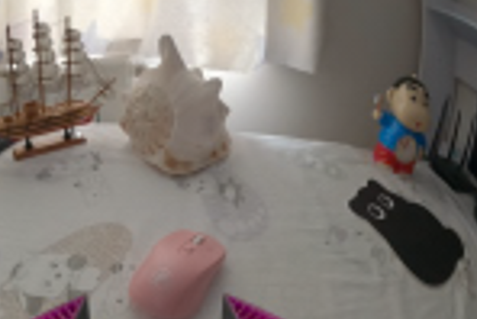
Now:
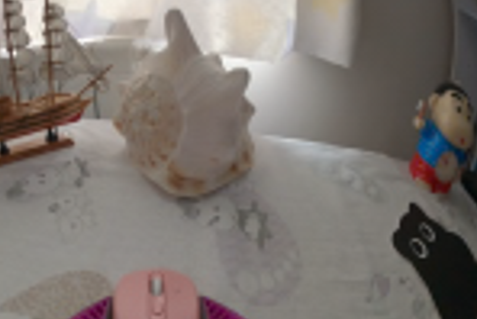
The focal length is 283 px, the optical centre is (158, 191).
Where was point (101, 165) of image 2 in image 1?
[111, 155]
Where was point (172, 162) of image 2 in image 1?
[167, 149]
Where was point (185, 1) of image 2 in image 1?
[172, 24]
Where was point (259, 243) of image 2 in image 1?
[235, 203]
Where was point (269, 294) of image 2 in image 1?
[244, 235]
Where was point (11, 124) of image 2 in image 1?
[38, 123]
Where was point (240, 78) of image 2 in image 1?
[215, 85]
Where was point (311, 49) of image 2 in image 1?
[281, 59]
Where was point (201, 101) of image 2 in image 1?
[187, 103]
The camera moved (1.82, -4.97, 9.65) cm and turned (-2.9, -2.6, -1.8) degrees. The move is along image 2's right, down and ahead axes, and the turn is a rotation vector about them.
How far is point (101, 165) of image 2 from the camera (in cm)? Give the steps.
Match in image 1: (111, 155)
Lens distortion: small
Corrected for the turn = (111, 155) rotated by (2.9, 2.6, 1.8) degrees = (125, 139)
Parallax in y = 139 - 165 = -26 px
Pixels from centre = 139 - 191 = -52 px
Depth = (focal length · move down - pixels from centre · move ahead) / parallax = (283 · (-4.97) - (-52) · 9.65) / (-26) = (-1406.51 - (-501.8)) / (-26) = -904.71 / (-26) = 34.8 cm
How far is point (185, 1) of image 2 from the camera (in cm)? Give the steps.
Match in image 1: (172, 24)
Lens distortion: too large to triangulate
Estimated depth ≈ 44.6 cm
